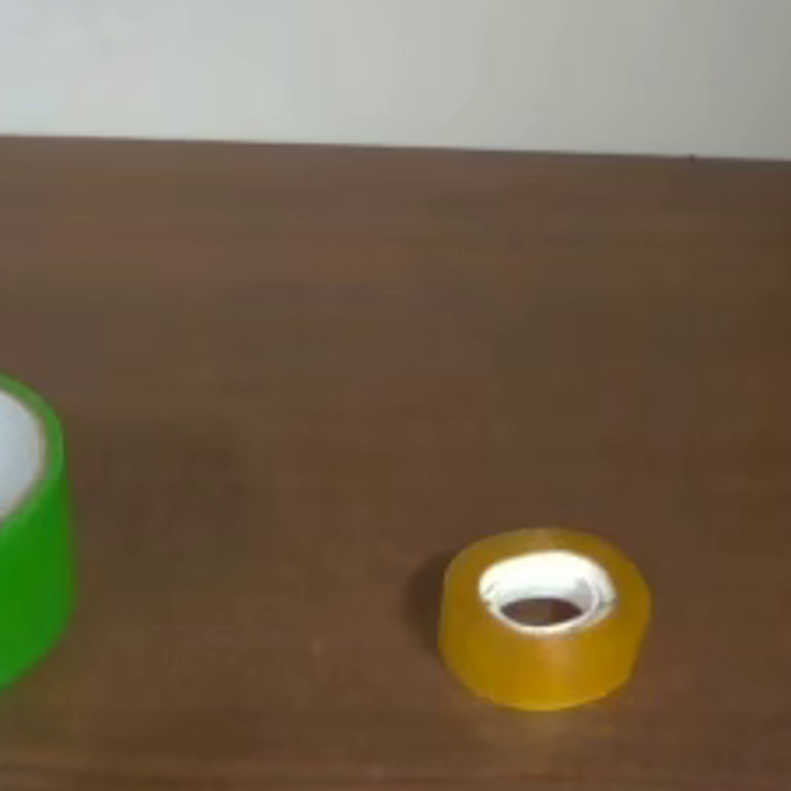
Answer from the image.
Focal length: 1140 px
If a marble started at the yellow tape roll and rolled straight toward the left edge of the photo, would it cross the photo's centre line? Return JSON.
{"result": "yes"}

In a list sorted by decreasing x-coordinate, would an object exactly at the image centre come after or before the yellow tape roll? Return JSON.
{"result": "after"}

